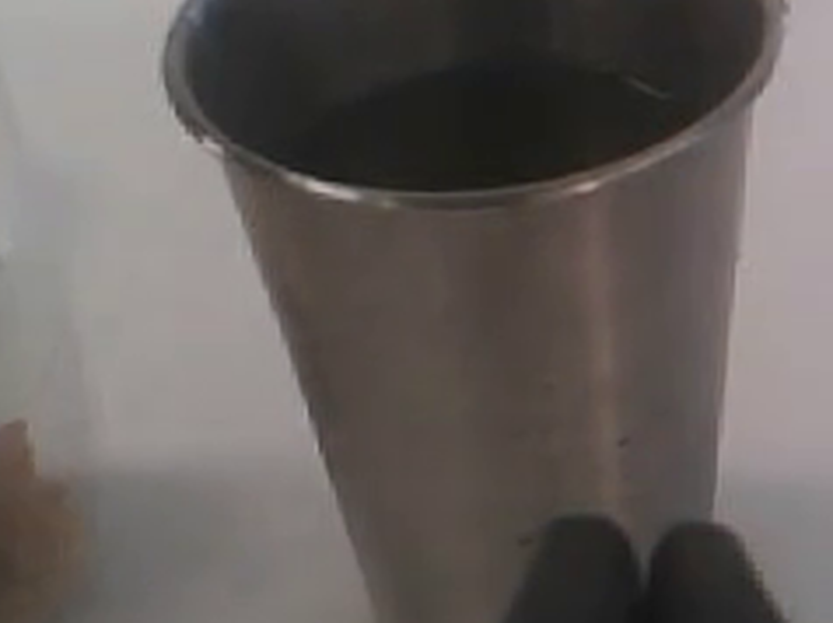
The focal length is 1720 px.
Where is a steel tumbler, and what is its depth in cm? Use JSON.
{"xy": [488, 260], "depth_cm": 22.1}
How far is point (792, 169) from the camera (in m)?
0.425
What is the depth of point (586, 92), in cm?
29.0
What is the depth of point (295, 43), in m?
0.274
